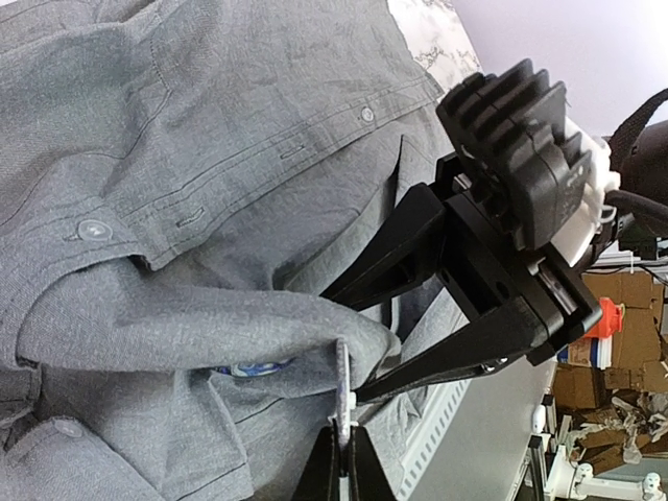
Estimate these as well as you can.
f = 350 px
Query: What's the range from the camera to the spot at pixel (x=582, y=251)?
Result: 11.6 cm
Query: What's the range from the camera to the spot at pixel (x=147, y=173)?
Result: 13.5 cm
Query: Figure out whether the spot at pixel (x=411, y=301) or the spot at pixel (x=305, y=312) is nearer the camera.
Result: the spot at pixel (x=305, y=312)
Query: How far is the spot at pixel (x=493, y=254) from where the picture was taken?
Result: 12.8 cm
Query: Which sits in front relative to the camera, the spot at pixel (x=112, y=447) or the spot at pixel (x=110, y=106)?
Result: the spot at pixel (x=112, y=447)
